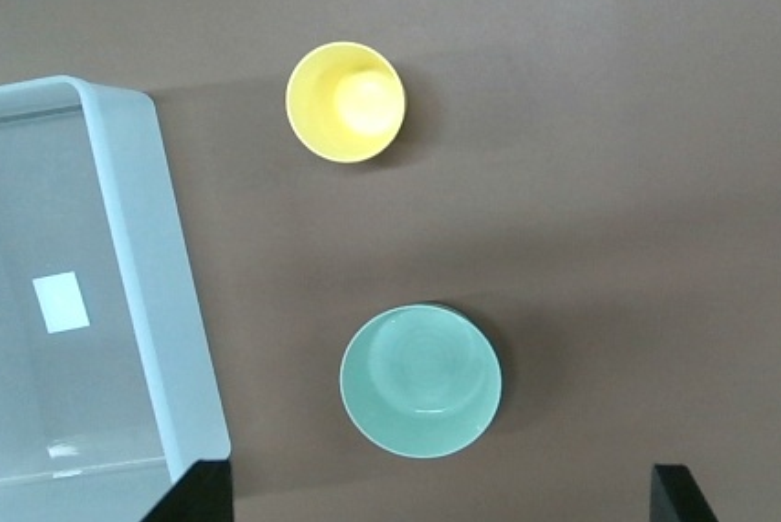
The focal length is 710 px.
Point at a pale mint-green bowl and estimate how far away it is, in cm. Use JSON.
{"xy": [421, 372], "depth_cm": 57.0}
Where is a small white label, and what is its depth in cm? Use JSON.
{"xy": [59, 295], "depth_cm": 56.5}
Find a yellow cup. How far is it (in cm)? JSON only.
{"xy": [344, 90], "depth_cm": 53.2}
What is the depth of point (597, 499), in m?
0.583
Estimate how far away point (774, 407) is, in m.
0.566
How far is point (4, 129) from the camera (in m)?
0.545
